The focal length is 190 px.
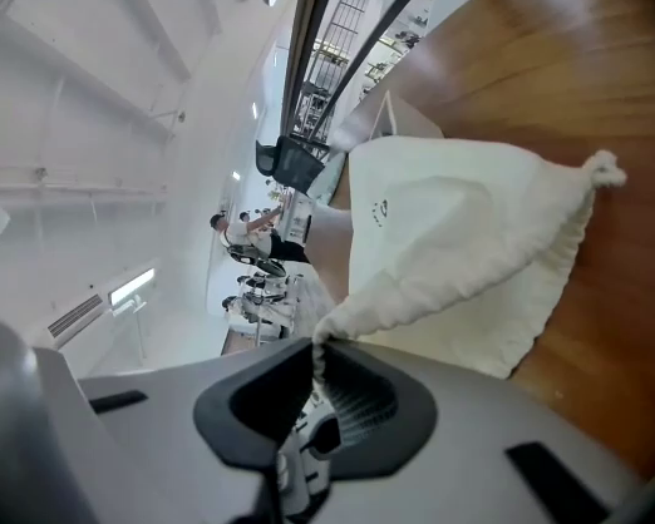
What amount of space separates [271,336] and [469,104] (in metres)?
5.303

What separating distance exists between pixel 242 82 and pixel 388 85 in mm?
4694

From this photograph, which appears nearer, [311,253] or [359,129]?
[359,129]

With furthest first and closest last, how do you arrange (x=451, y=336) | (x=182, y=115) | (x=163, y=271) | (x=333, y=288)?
(x=163, y=271), (x=182, y=115), (x=333, y=288), (x=451, y=336)

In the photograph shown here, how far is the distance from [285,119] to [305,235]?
83.9 cm

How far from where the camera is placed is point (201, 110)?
2755 mm

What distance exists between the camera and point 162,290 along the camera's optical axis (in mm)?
3670

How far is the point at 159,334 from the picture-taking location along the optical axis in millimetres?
3058

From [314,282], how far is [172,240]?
3.307 meters

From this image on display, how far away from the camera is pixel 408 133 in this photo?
15.2 centimetres

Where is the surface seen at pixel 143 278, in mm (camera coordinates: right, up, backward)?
(-2948, -345, -2288)

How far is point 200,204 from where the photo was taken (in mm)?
3418

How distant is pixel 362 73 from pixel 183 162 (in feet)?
15.712

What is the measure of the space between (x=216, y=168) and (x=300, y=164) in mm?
3341

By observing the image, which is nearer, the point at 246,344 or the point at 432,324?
the point at 432,324

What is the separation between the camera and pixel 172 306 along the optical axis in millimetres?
3859

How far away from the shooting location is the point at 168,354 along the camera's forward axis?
278.5cm

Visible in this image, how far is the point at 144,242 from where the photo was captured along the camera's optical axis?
9.155ft

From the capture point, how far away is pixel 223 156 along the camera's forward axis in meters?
3.285

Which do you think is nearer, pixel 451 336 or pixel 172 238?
pixel 451 336

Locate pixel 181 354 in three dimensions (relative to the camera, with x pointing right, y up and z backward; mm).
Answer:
(-2799, -1865, -2931)

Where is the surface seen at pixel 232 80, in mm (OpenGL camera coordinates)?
(-2034, 3899, -2720)

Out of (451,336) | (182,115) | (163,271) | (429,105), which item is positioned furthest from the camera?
(163,271)
